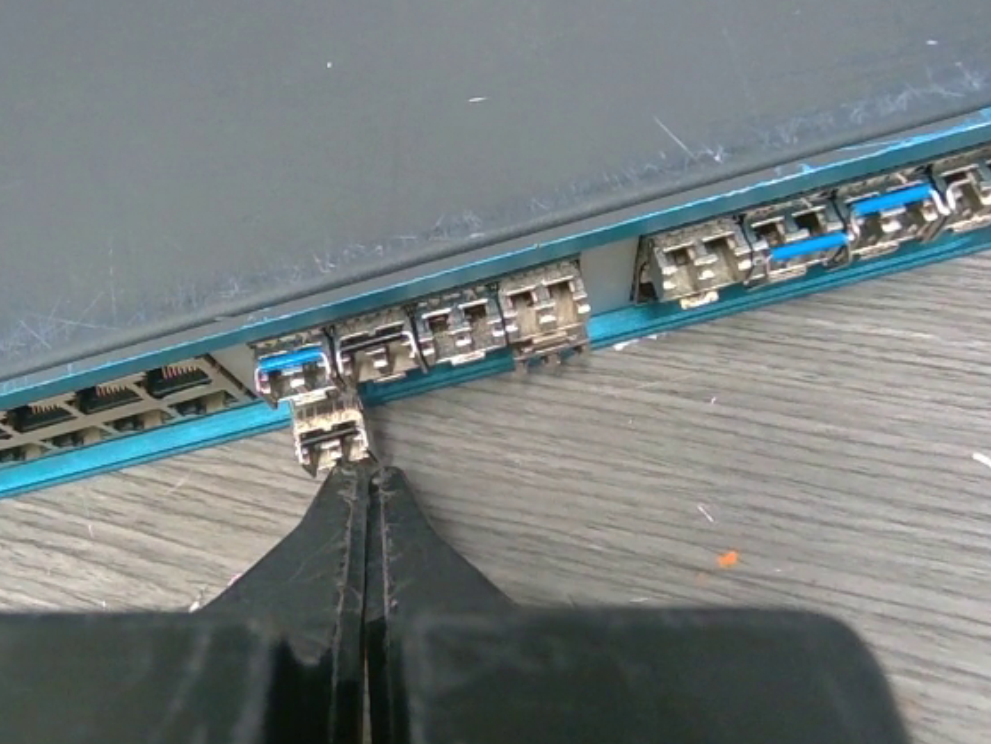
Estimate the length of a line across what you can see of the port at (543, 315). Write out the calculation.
True span ~ 1.4 cm
Opposite edges: (503, 325), (588, 304)
Span in the image = sqrt((588 - 503)**2 + (325 - 304)**2) = 88 px
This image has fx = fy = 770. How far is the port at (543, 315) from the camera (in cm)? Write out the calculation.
Distance from the camera = focal length * true span / span in the image = 770 * 1.4 / 88 = 12.2 cm
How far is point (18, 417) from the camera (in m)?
0.145
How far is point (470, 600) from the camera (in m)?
0.083
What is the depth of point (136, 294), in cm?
12.8
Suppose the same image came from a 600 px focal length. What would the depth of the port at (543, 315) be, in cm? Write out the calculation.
Distance from the camera = focal length * true span / span in the image = 600 * 1.4 / 88 = 9.5 cm
